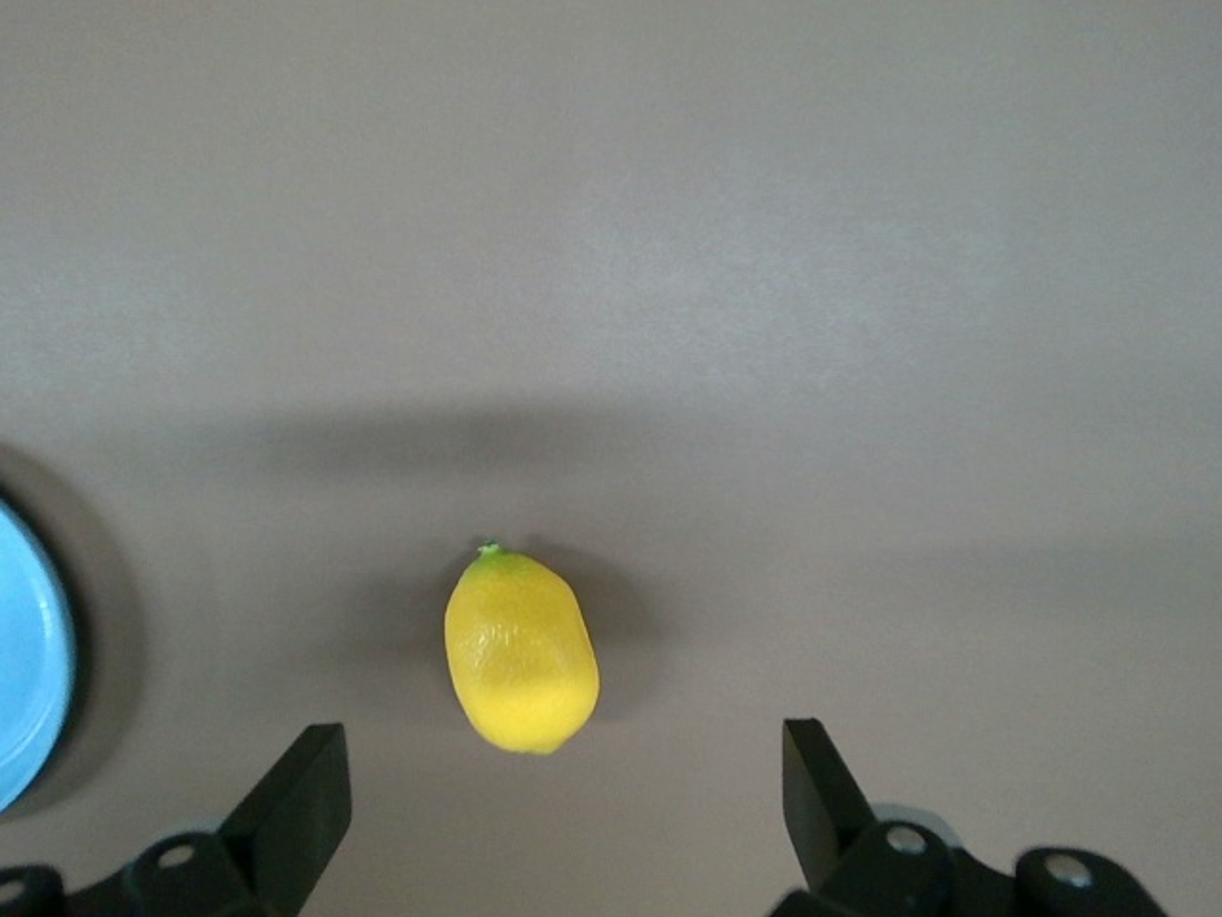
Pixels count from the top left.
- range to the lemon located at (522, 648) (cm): 29.7
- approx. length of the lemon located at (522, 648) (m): 0.093
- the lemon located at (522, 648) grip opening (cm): 6.0
